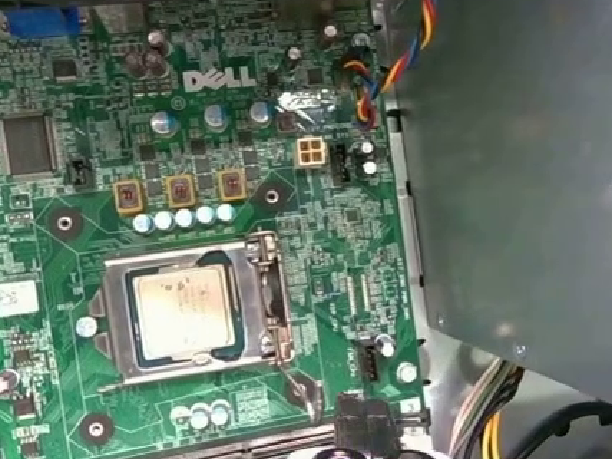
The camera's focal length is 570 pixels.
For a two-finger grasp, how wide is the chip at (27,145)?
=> Side to side, the width of the chip at (27,145) is about 1.7 cm.
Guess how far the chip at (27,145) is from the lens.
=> The chip at (27,145) sits 20.0 cm from the camera.
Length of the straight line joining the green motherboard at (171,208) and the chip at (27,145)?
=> A straight line from the green motherboard at (171,208) to the chip at (27,145) would be 5.4 cm long.
